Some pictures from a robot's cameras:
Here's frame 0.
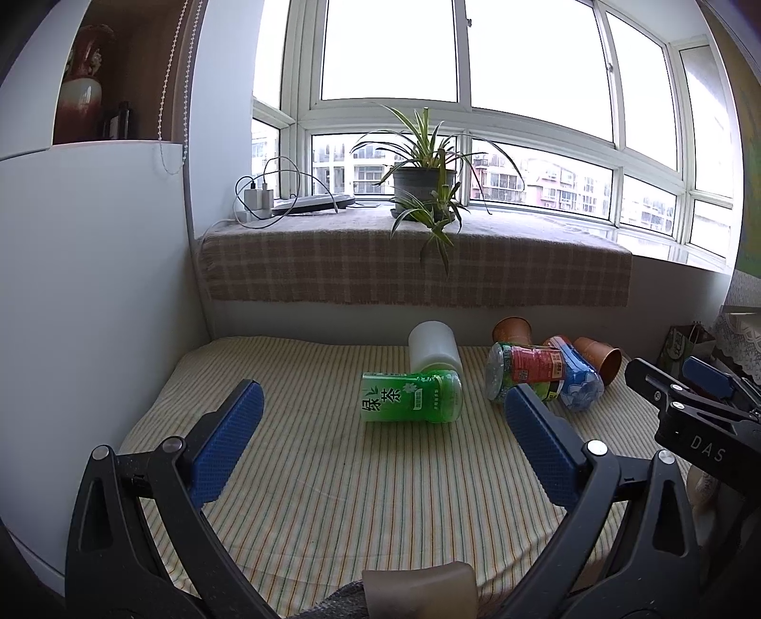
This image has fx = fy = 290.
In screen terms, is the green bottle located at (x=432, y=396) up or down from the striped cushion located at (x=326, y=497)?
up
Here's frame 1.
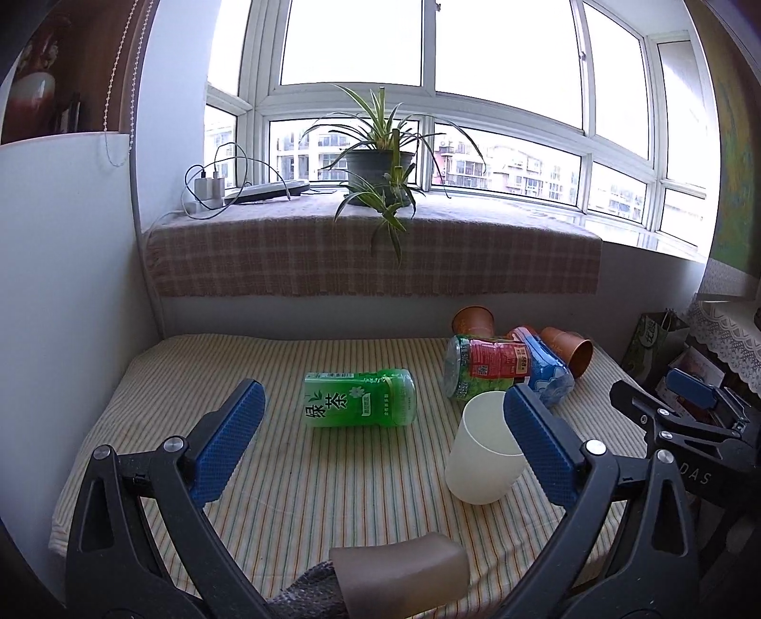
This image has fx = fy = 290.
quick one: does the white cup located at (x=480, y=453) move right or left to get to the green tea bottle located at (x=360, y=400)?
left
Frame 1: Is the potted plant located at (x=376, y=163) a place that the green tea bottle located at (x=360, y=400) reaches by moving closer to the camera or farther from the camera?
farther
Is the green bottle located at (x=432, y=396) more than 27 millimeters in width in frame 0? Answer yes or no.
Yes.
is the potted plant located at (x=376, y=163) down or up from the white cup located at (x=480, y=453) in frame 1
up
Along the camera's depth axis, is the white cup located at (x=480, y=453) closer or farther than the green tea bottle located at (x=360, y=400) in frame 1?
closer
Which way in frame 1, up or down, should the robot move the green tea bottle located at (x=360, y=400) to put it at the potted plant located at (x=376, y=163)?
up
